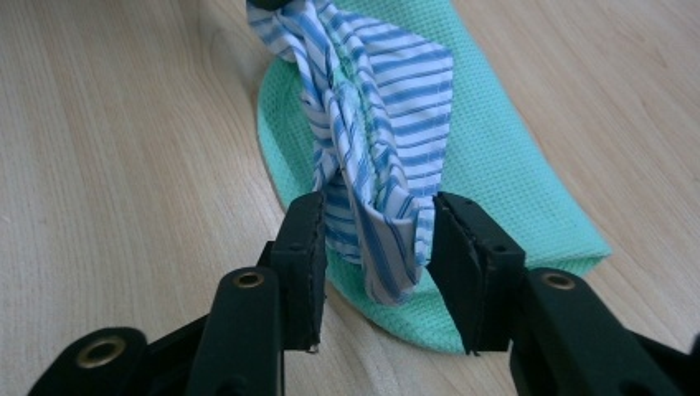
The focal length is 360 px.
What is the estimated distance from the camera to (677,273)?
17.9 cm

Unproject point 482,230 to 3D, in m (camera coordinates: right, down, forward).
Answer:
(0.030, 0.007, 0.081)

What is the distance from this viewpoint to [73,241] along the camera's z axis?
0.127 m

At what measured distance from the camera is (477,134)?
16.4 centimetres

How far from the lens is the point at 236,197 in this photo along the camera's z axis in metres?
0.147

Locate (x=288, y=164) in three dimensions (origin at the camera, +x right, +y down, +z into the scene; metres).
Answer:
(-0.027, -0.015, 0.157)

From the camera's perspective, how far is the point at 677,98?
0.792ft

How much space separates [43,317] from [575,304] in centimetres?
15.0

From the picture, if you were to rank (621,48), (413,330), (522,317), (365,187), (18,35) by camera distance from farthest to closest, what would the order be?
(621,48) → (18,35) → (413,330) → (365,187) → (522,317)

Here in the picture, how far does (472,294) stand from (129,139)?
0.144m

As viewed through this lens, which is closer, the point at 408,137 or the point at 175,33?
the point at 408,137

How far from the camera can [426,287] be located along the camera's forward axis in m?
0.141

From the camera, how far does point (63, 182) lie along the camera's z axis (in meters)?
0.135

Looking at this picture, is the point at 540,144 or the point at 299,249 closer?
the point at 299,249

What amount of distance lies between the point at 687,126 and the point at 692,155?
0.081 ft

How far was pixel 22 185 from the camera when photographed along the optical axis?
131 mm

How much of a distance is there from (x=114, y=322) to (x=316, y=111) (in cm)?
10.0
